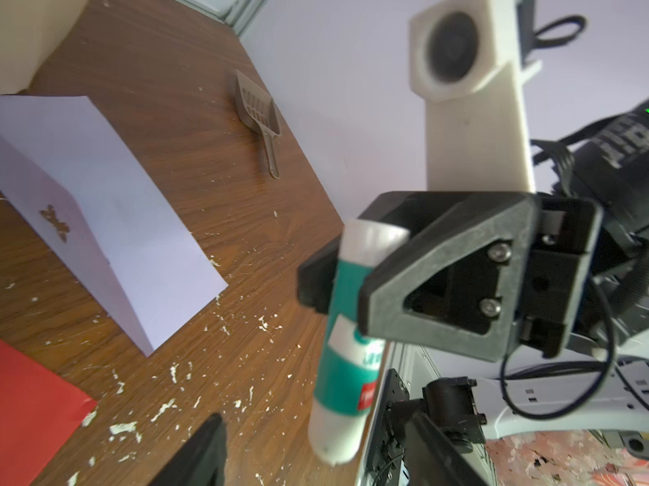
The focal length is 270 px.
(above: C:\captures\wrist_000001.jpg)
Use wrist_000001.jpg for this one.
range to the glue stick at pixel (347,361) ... 3.6 in
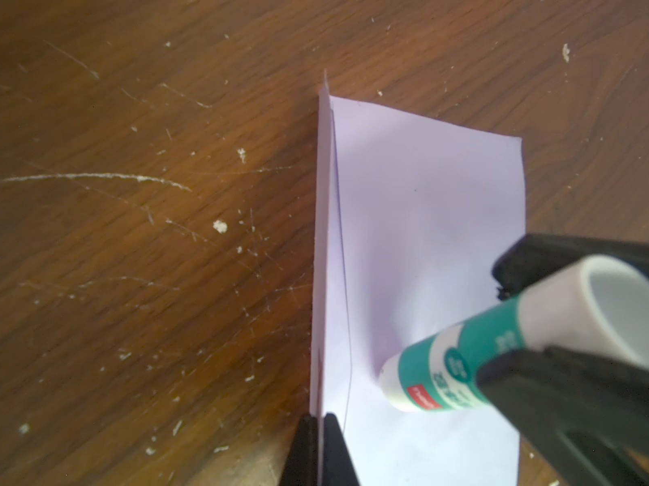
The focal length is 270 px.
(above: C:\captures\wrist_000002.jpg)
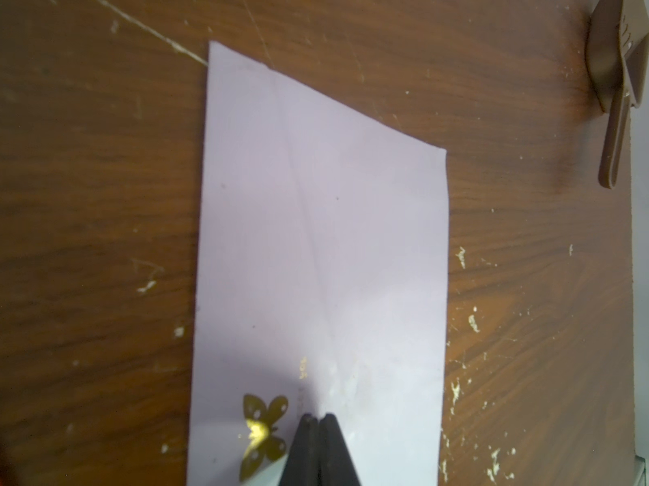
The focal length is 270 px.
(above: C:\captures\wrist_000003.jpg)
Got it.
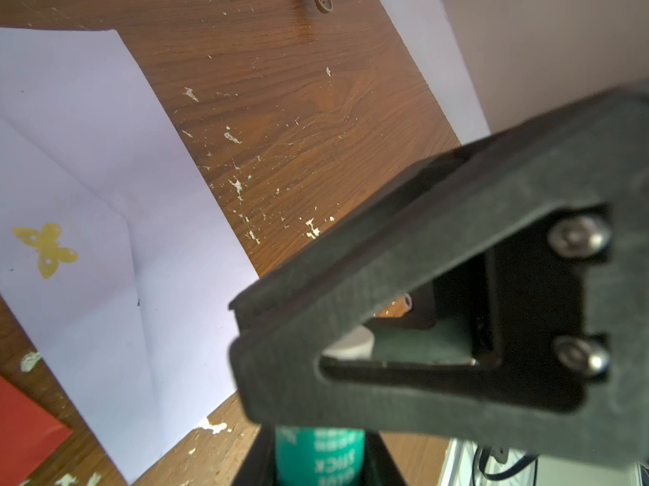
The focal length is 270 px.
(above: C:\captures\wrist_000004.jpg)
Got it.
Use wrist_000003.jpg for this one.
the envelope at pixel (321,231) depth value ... 3.9 in
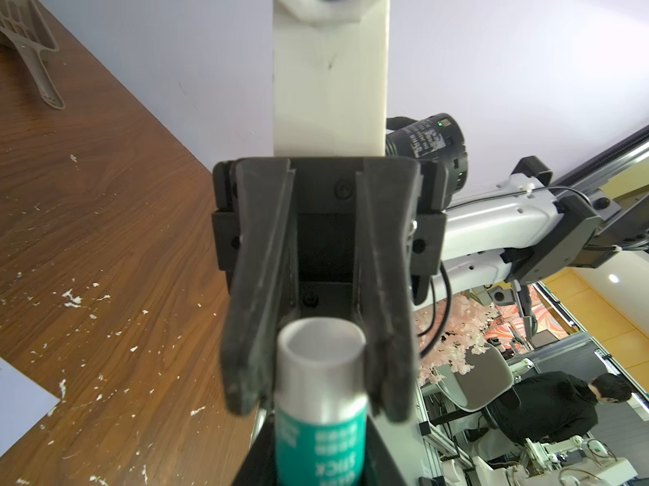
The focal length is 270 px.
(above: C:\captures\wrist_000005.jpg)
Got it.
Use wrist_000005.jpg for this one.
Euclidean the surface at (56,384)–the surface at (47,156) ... 9.2 in
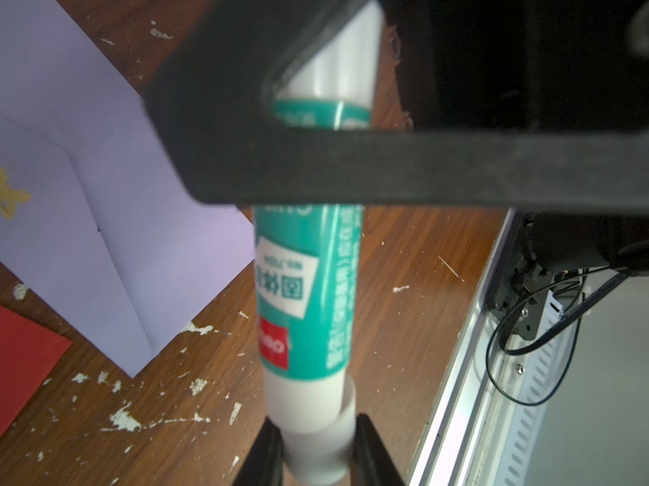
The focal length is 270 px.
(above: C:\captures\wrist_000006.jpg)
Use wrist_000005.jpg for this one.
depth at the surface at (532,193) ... 11.2 in
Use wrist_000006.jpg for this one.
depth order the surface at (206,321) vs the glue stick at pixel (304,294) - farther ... The surface at (206,321)
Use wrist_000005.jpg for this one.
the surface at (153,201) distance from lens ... 15.1 in
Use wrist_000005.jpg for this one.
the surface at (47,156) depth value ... 11.6 in
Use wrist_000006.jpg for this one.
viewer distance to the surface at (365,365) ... 8.3 in
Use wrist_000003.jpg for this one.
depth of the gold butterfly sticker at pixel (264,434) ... 3.3 in
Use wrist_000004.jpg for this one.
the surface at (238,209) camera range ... 7.6 in
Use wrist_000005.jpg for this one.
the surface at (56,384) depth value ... 7.9 in
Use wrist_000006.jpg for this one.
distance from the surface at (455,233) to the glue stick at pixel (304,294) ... 10.4 in
